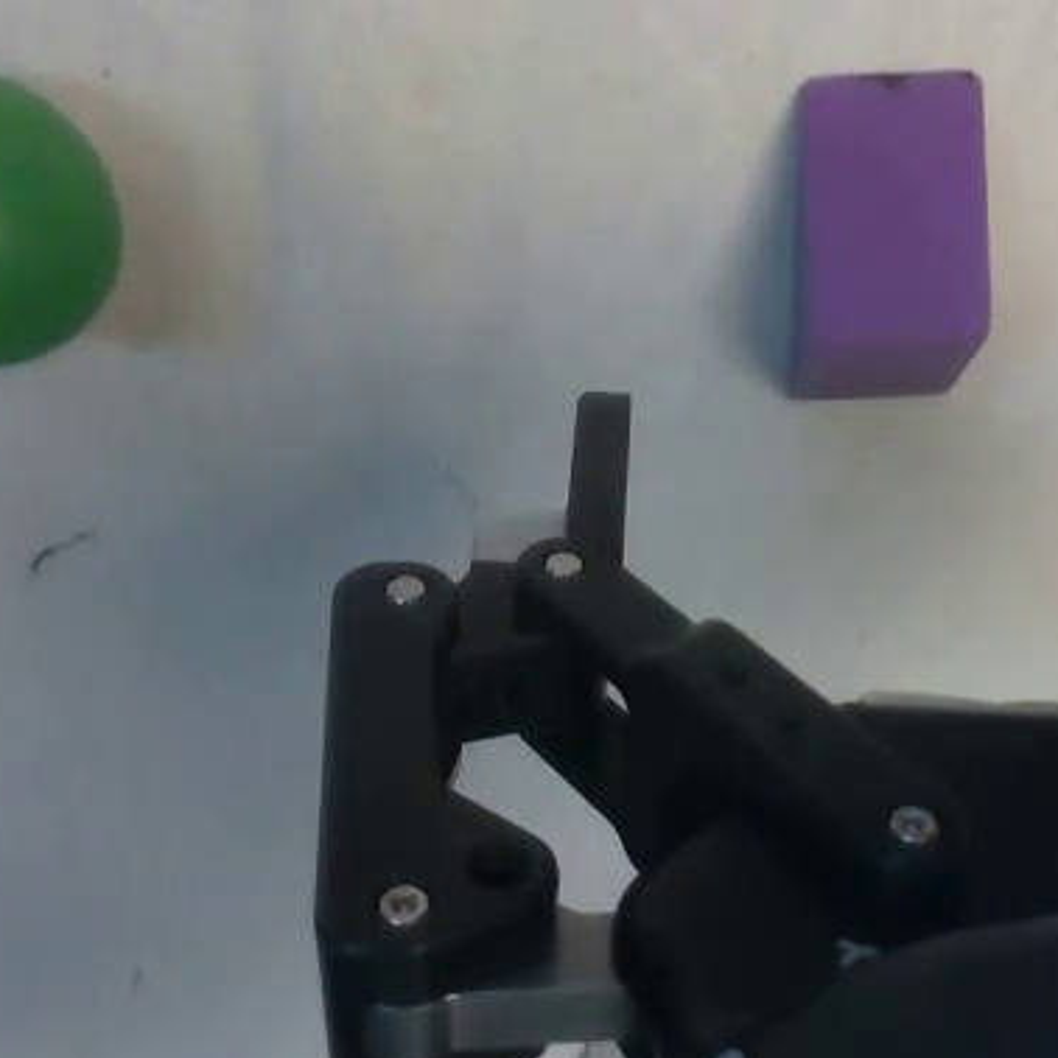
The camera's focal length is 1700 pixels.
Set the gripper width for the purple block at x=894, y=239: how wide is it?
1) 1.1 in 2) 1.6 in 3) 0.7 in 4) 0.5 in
1
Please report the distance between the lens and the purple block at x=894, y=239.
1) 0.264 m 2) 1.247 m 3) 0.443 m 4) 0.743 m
1
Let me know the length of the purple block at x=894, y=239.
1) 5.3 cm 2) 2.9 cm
1
